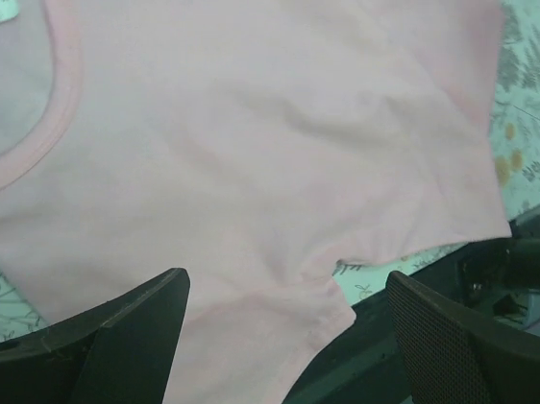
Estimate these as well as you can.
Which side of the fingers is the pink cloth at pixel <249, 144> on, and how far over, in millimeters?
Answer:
28 to the left
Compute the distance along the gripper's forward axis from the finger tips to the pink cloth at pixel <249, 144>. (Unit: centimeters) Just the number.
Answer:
14.8
